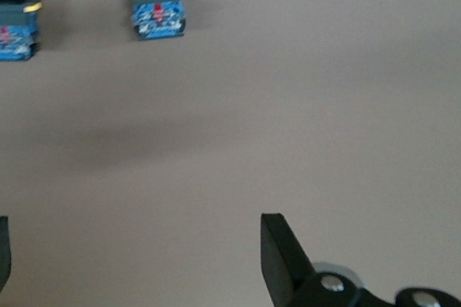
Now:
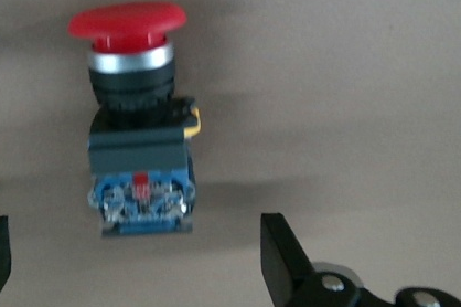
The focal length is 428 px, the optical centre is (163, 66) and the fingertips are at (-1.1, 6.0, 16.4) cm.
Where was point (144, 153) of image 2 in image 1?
out of view
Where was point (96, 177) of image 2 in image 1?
[135, 7]
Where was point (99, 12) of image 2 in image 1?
out of view
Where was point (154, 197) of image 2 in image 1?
[165, 16]
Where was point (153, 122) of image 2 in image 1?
out of view
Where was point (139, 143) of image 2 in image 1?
out of view
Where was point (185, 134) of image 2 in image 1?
out of view
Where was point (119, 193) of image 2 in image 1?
[147, 15]
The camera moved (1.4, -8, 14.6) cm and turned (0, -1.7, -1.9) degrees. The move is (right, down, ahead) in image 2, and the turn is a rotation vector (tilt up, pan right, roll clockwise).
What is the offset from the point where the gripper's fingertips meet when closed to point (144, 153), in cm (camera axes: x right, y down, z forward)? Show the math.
In image 1: out of view, so can't triangulate
Depth by eye ~ 14.7 cm
Right of the camera = (x - centre x) * depth / focal length = (144 - 163) * 14.7 / 428 = -0.7 cm
Down from the camera = (y - centre y) * depth / focal length = (153 - 66) * 14.7 / 428 = 3.0 cm
From the fingertips = (right, down, depth) - fingertips = (-0.7, 3.0, 14.7) - (-1.1, 6.0, 16.4) = (0.4, -3.0, -1.7) cm
Would closing now pinch that exact spot? no
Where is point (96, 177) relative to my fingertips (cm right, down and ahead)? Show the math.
In image 1: (135, 7)
Lens distortion: small
With the camera's turn undone = (135, 7) rotated by (0, 1.7, 1.9) degrees = (150, 6)
Shift in y = 6 - 177 = -171 px
Pixels from centre = 6 - 66 = -60 px
Depth = (focal length * move down - pixels from centre * move ahead) / shift = (428 * (-8) - (-60) * 14.6) / (-171) = (-3424 - (-876)) / (-171) = -2548 / (-171) = 14.9 cm
Right of the camera = (x - centre x) * depth / focal length = (96 - 163) * 14.9 / 428 = -2.3 cm
Down from the camera = (y - centre y) * depth / focal length = (177 - 66) * 14.9 / 428 = 3.9 cm
From the fingertips = (right, down, depth) - fingertips = (-2.3, 3.9, 14.9) - (-1.1, 6.0, 16.4) = (-1.2, -2.1, -1.5) cm
Would closing now pinch that exact spot? no
